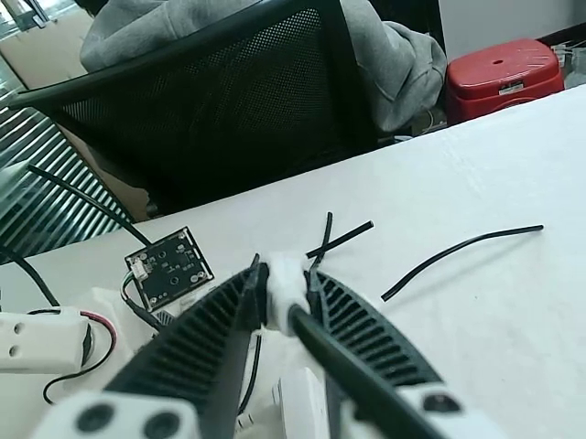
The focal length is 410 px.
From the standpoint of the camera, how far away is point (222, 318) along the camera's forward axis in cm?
10.5

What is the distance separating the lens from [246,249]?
0.42m

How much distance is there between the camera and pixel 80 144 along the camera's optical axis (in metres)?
0.80

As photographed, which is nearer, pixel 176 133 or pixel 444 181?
pixel 444 181

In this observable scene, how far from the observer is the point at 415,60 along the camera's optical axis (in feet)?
1.90

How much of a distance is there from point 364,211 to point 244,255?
0.13 meters

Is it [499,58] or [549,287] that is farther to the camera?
[499,58]

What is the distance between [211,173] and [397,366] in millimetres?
562

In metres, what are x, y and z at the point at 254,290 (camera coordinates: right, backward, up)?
(-0.010, -0.119, -0.022)

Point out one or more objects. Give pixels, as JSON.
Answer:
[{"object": "white plug", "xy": [285, 279]}, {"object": "mesh chair", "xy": [230, 101]}]

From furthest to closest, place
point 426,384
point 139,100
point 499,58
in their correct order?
point 499,58 > point 139,100 > point 426,384

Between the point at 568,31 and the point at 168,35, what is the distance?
3.932ft

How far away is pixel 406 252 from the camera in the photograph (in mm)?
333

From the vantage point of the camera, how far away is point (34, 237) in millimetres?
796

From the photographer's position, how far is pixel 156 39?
18.59 inches

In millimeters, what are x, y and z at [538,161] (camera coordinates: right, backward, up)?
(214, -356, 44)

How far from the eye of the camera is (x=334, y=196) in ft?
1.42

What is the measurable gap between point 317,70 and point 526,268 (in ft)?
1.15
